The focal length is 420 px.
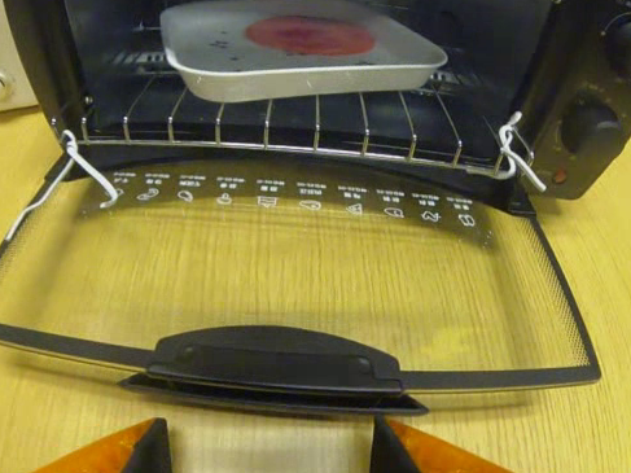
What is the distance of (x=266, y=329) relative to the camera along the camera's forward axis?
0.135 metres

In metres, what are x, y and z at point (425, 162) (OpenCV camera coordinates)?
(0.055, -0.042, 0.203)

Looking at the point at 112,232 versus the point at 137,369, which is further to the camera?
the point at 112,232

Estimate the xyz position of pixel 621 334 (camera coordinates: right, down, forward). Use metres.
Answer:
(0.184, 0.061, 0.198)

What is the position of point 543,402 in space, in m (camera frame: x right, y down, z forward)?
(0.113, 0.088, 0.169)

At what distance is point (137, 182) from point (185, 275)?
76 mm

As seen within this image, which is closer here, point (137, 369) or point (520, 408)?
point (137, 369)

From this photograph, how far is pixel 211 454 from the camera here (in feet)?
0.469

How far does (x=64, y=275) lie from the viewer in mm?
185

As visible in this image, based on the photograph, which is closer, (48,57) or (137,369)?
(137,369)

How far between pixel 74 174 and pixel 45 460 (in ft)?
0.519

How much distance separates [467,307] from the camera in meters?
0.199

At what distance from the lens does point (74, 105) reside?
190 mm

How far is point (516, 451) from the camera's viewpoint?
153 mm

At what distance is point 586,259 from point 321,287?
173mm

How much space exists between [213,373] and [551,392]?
0.162 metres

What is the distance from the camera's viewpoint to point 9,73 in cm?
23.8

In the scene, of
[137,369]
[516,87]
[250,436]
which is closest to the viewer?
[137,369]

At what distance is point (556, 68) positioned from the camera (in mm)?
172

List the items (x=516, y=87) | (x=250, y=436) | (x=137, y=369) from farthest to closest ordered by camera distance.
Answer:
(x=516, y=87), (x=250, y=436), (x=137, y=369)

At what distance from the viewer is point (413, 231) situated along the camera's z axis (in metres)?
0.224

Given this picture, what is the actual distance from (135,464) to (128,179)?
0.180 m

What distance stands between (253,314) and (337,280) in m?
0.044
